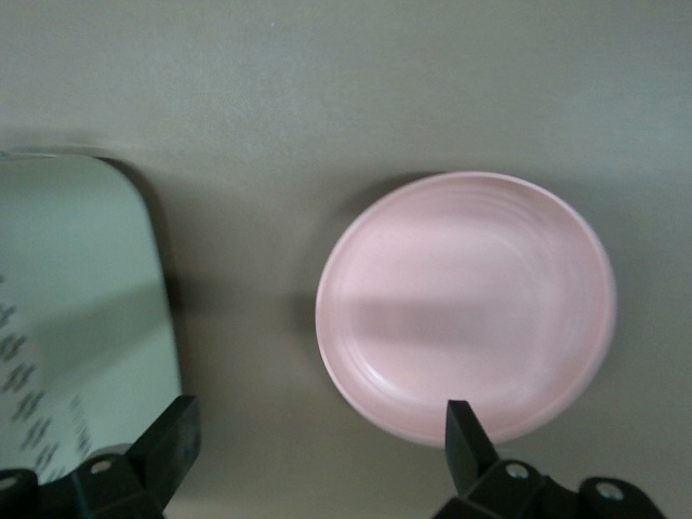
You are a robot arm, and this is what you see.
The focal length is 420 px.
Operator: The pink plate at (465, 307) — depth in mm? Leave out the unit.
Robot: 304
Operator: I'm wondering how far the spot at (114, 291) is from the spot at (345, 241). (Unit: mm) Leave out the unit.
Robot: 140
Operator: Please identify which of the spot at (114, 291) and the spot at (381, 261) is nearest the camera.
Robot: spot at (114, 291)
